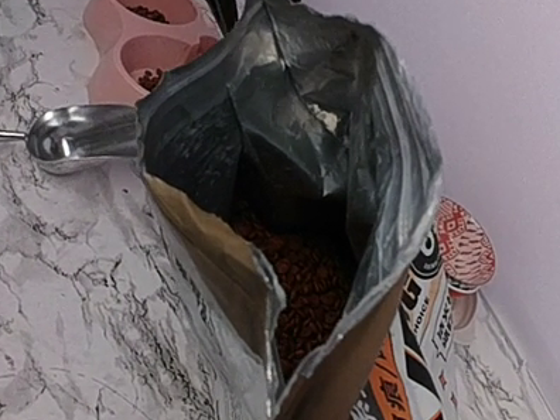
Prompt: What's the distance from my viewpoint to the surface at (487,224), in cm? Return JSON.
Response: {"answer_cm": 64.1}

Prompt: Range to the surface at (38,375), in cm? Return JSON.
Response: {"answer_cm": 28.5}

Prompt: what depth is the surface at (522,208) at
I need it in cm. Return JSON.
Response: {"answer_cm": 59.9}

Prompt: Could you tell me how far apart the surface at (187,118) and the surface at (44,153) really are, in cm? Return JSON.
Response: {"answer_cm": 29.1}

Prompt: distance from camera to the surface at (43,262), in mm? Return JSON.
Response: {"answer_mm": 340}

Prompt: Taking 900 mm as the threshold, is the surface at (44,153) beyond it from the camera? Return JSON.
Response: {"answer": false}

